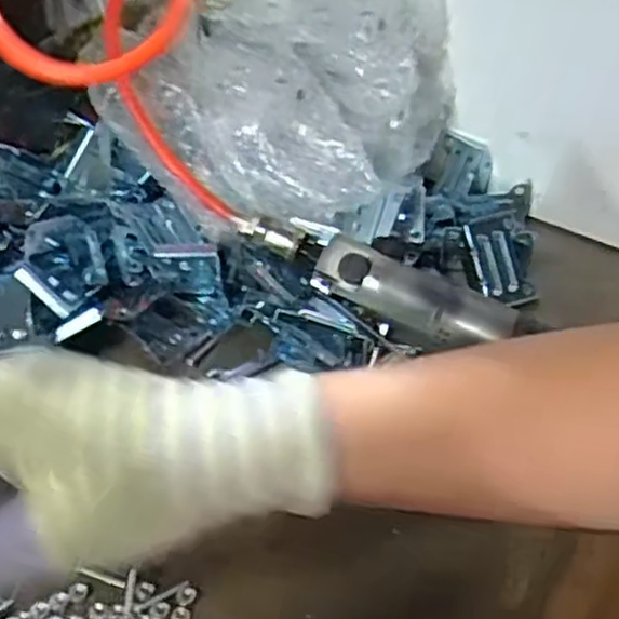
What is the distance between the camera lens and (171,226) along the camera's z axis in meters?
0.509

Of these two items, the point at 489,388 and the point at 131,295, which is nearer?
the point at 489,388

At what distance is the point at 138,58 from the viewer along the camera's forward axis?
37.7 cm

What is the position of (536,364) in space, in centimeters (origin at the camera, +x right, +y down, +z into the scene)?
(8.9, 2.2, 30.0)

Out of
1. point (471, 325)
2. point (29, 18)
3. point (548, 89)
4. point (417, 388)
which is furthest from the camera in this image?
point (29, 18)

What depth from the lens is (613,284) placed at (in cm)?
50.8

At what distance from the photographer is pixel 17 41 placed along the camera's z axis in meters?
0.364

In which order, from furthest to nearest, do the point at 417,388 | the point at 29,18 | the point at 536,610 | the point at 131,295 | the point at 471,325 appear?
the point at 29,18 → the point at 131,295 → the point at 471,325 → the point at 536,610 → the point at 417,388

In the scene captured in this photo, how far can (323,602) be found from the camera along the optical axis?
1.165 ft

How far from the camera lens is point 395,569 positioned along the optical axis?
0.361 metres

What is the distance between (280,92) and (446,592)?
30.9 centimetres

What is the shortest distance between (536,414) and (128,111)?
31.1 centimetres

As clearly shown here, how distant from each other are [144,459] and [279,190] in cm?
26.8

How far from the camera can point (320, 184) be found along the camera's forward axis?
0.470 m

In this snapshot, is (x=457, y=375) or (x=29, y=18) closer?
(x=457, y=375)

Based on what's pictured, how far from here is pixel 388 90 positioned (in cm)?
49.2

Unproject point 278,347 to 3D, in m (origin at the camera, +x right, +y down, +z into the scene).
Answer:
(-0.019, 0.023, 0.469)

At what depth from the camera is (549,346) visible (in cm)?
31.4

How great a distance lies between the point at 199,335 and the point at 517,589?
243 mm

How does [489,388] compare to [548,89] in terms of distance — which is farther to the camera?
[548,89]

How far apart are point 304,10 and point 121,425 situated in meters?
0.356

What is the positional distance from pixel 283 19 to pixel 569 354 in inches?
12.33

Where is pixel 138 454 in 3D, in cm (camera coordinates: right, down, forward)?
(-5.3, 4.5, 24.2)
